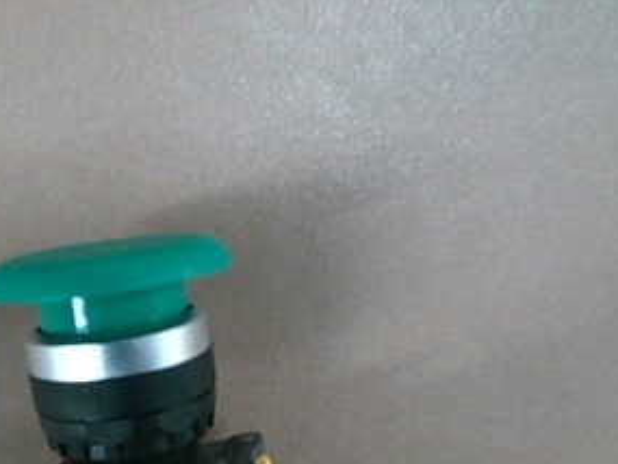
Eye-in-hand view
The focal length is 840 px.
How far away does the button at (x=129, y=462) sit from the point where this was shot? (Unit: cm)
12.6 centimetres

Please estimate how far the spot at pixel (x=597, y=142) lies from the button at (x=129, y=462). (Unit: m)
0.109 metres

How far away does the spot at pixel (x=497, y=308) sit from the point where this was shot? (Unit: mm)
172 millimetres

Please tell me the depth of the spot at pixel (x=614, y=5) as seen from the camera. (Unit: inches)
6.7 inches

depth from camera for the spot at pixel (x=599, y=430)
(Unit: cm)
17.6 centimetres

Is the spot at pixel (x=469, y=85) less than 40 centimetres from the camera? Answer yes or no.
Yes

